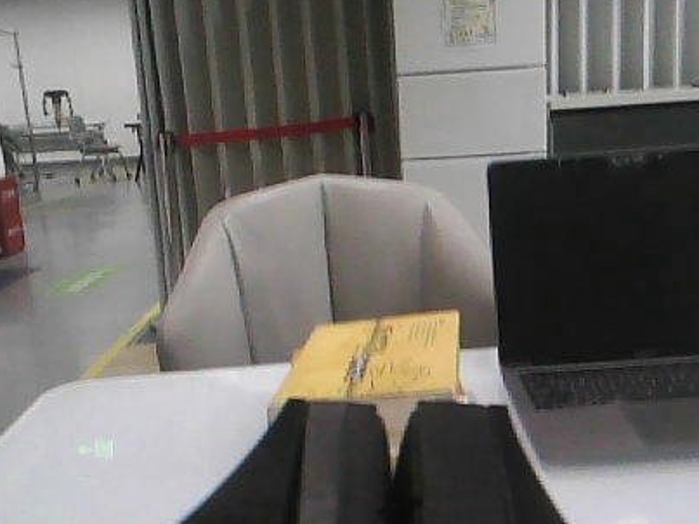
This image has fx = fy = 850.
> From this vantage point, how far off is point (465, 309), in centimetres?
Around 111.2 centimetres.
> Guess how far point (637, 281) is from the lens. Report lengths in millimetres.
Estimated at 826 millimetres.
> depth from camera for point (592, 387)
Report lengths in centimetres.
Around 77.4 centimetres.
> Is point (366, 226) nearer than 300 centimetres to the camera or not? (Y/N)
Y.
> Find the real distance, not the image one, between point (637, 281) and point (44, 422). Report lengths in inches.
That's roughly 23.3 inches.
